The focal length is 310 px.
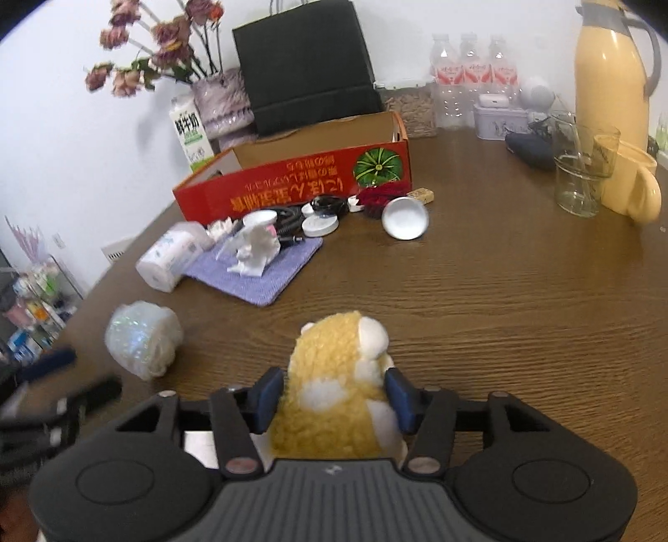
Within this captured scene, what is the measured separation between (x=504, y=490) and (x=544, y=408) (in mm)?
136

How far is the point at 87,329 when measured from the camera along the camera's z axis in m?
0.321

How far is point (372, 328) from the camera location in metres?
0.137

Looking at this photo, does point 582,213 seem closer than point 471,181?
Yes

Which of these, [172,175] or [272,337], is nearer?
[272,337]

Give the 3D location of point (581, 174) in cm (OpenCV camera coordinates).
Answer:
(27.7, -14.2, 24.6)

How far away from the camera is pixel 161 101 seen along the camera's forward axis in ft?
2.046

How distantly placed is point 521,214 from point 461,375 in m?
0.212

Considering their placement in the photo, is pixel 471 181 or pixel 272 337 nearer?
pixel 272 337

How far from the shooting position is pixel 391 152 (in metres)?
0.316

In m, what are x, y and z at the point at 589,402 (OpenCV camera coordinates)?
(0.154, 0.062, 0.133)

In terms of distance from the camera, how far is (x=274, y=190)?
36.6 centimetres

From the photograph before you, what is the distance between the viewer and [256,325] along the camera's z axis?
249 millimetres

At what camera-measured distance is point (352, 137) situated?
50.3 centimetres

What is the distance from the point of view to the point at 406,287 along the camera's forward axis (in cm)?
24.1

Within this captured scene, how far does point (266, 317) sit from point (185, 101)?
62.9cm

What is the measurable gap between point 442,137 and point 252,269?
45.9cm

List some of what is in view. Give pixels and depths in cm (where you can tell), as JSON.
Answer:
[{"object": "yellow thermos", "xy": [609, 70]}, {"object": "tissue pack", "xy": [167, 260], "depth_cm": 30.4}, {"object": "glass", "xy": [580, 171]}, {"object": "red cardboard box", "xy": [291, 183], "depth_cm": 35.8}, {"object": "yellow mug", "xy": [631, 183]}, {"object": "round white lid", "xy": [406, 217], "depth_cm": 27.9}]
